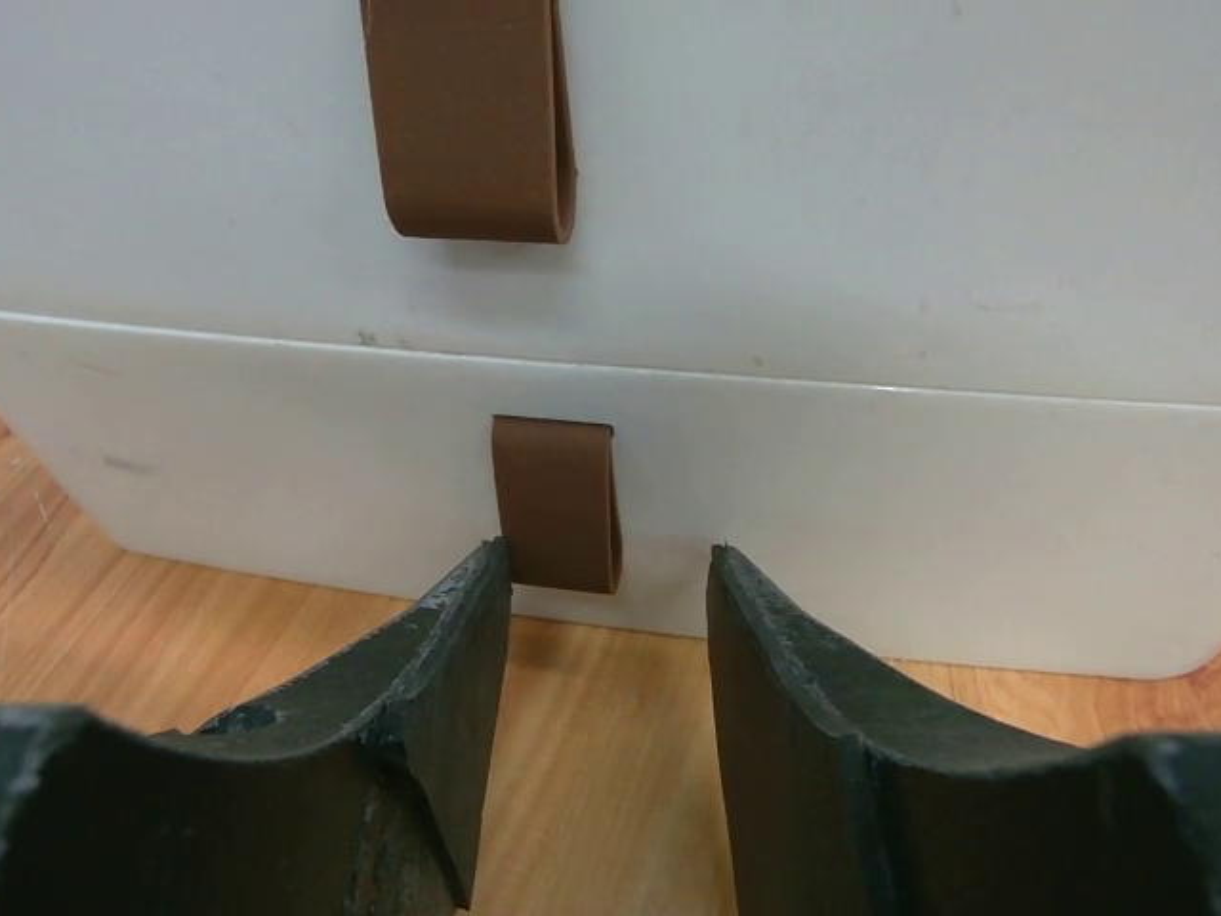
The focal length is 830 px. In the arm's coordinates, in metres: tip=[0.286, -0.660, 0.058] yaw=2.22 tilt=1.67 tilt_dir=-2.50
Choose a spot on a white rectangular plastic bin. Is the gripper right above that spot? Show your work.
White rectangular plastic bin: pixel (977, 518)
Spot straight below the gripper: (610, 562)
Gap right in the image ≈ 0.062 m
Gap up in the image ≈ -0.003 m
Image right, in the arm's axes = (cos(yaw), sin(yaw)) = (cos(2.22), sin(2.22)) = (-0.605, 0.797)
Image up, in the arm's axes = (-sin(yaw), cos(yaw)) = (-0.797, -0.605)
Move = gap right × image right + gap up × image up = 0.062 × (-0.605, 0.797) + (-0.003) × (-0.797, -0.605) = (-0.035, 0.051) m
Goal = tip + move = (0.286, -0.660) + (-0.035, 0.051) = (0.251, -0.609) m
Distance to move = √((-0.035)² + 0.051²) = 0.062 m
Lined up (within 0.02 m)? 0.062 ≥ 0.02, so no
